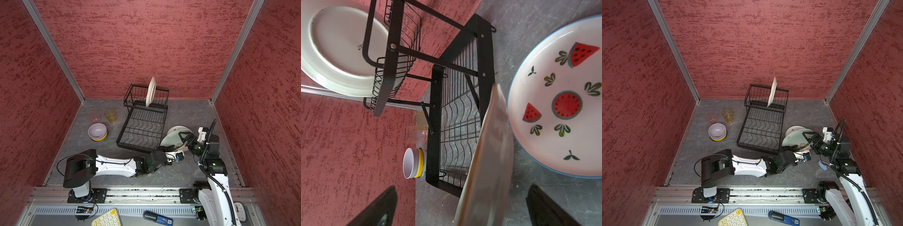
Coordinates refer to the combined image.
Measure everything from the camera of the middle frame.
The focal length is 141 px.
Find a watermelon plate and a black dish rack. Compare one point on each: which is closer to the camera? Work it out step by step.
Watermelon plate: at (587, 96), depth: about 19.3 cm
Black dish rack: at (457, 101), depth: about 46.3 cm
Depths: 19.3 < 46.3
Closer to the camera: watermelon plate
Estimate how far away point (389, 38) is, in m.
0.22
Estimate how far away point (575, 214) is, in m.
0.20
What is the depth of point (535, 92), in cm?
25.9
